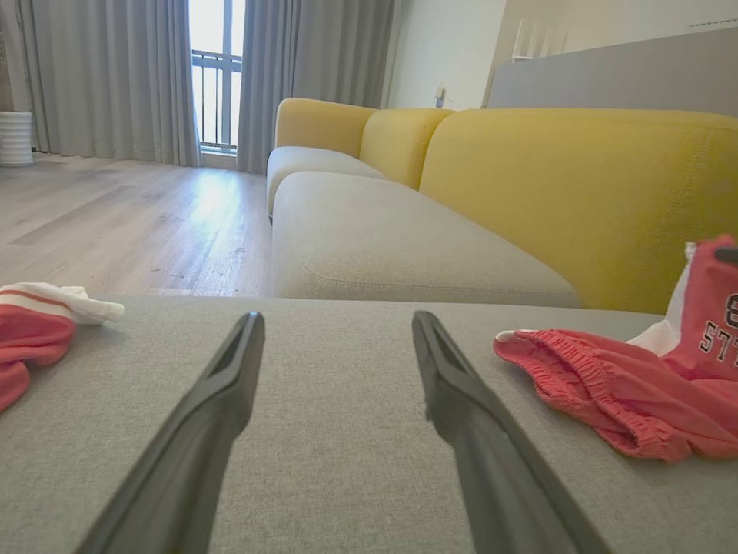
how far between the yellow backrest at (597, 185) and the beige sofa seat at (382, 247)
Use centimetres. 46.4 centimetres
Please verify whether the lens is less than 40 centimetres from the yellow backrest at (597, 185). No
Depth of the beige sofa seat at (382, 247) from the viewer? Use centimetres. 69.9 centimetres
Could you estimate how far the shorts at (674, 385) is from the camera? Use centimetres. 27.3 centimetres
